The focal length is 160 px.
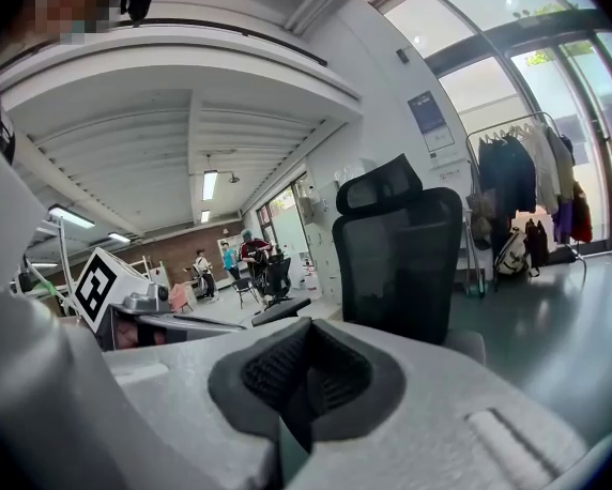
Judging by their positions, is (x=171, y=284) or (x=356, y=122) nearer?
(x=356, y=122)

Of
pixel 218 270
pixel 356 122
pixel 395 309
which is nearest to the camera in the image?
pixel 395 309

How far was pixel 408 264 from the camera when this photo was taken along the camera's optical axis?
1.600 ft

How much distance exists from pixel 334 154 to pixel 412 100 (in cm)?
138.8

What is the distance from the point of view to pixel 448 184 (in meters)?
1.329

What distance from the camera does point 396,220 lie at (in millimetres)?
525

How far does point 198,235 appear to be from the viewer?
15.502ft

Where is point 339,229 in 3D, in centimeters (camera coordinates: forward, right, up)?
(76.2, 16.1, 7.4)

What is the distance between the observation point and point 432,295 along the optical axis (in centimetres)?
41.1

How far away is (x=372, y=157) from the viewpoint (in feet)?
6.317

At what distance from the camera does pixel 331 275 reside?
8.298ft

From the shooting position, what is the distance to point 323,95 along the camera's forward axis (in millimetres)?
1372

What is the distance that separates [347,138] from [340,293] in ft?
7.800

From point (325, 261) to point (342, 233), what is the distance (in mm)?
1829

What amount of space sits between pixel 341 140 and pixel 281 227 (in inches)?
119.01

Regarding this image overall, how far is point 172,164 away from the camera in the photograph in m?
2.006

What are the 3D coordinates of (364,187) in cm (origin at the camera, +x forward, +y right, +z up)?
(62.9, 24.3, 23.8)

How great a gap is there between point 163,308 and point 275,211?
4859 mm

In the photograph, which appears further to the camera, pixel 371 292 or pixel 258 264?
pixel 258 264

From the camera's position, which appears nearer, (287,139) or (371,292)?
(371,292)

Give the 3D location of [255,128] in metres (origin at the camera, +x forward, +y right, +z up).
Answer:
(1.992, -0.749, 1.684)

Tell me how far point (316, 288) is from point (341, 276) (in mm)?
2449

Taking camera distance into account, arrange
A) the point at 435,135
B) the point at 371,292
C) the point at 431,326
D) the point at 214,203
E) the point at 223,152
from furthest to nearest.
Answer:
the point at 214,203 → the point at 223,152 → the point at 435,135 → the point at 371,292 → the point at 431,326
